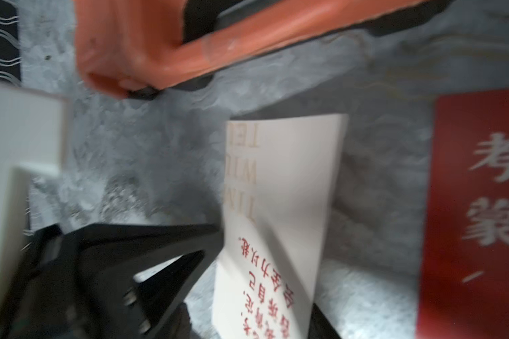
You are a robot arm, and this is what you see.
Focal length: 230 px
### Sliding the orange plastic case at (x=134, y=54) straight sideways out of the frame, which way is the longer trip, right or left?
[A] right
[B] left
A

### When adding a border on one side to centre the red card at (x=498, y=329), which side gets the border, right or left?
[A] left
[B] right
B

